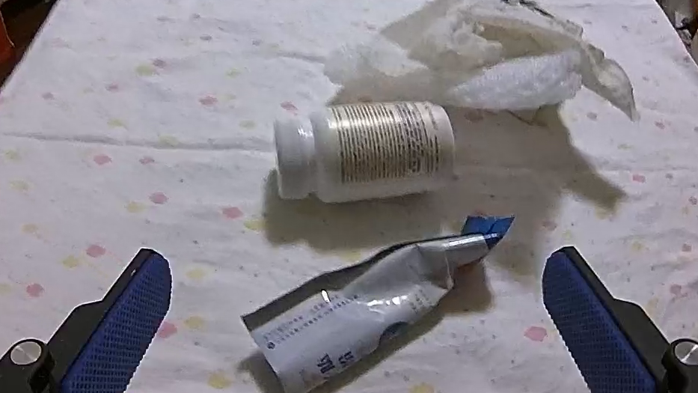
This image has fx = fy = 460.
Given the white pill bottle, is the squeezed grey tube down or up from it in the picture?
down
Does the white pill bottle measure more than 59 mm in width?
no
